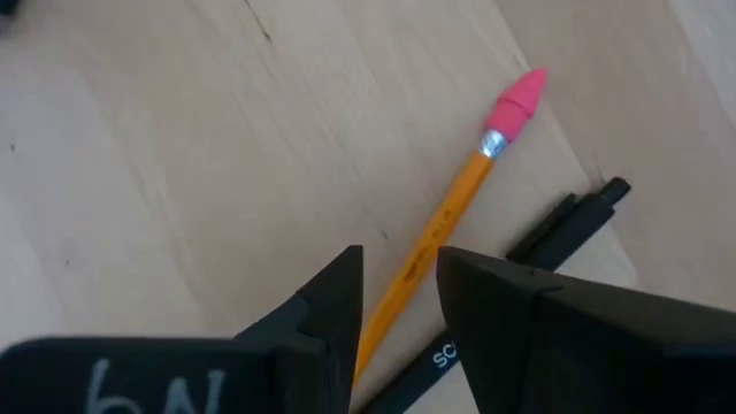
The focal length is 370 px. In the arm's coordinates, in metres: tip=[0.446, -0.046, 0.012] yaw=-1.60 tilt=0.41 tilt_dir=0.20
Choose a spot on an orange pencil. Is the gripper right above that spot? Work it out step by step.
Orange pencil: pixel (443, 236)
Where the gripper would land: (402, 262)
Offset right in the image ≈ 0.014 m
Offset up in the image ≈ 0.009 m
Image right, in the arm's axes = (cos(yaw), sin(yaw)) = (cos(-1.60), sin(-1.60)) = (-0.029, -1.000)
Image up, in the arm's axes = (-sin(yaw), cos(yaw)) = (1.000, -0.029)
Move = offset right × image right + offset up × image up = 0.014 × (-0.029, -1.000) + 0.009 × (1.000, -0.029) = (0.009, -0.014) m
Goal = tip + move = (0.446, -0.046) + (0.009, -0.014) = (0.455, -0.060) m
Length of the move = √(0.009² + (-0.014)²) = 0.017 m
Lined up (within 0.02 m)? 0.017 < 0.02, so yes
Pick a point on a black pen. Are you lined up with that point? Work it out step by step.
Black pen: pixel (541, 247)
Where the gripper would land: (402, 262)
Offset right in the image ≈ 0.044 m
Offset up in the image ≈ 0.005 m
Image right, in the arm's axes = (cos(yaw), sin(yaw)) = (cos(-1.60), sin(-1.60)) = (-0.029, -1.000)
Image up, in the arm's axes = (-sin(yaw), cos(yaw)) = (1.000, -0.029)
Move = offset right × image right + offset up × image up = 0.044 × (-0.029, -1.000) + 0.005 × (1.000, -0.029) = (0.004, -0.044) m
Goal = tip + move = (0.446, -0.046) + (0.004, -0.044) = (0.450, -0.090) m
Length of the move = √(0.004² + (-0.044)²) = 0.044 m
Lined up (within 0.02 m)? 0.044 ≥ 0.02, so no
